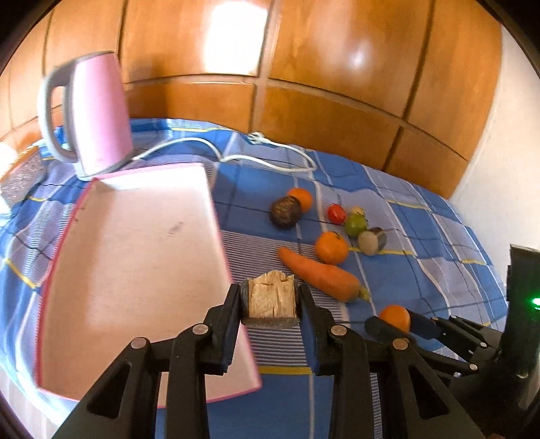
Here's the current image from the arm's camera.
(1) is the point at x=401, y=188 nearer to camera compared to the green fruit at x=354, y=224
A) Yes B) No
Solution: B) No
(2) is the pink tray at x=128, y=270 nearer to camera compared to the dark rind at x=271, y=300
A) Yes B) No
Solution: B) No
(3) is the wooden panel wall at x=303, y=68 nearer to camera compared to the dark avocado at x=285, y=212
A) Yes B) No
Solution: B) No
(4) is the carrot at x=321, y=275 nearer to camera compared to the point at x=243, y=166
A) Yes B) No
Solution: A) Yes
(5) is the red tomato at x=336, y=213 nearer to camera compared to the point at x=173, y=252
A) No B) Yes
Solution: A) No
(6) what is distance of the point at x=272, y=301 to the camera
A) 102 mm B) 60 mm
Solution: A) 102 mm
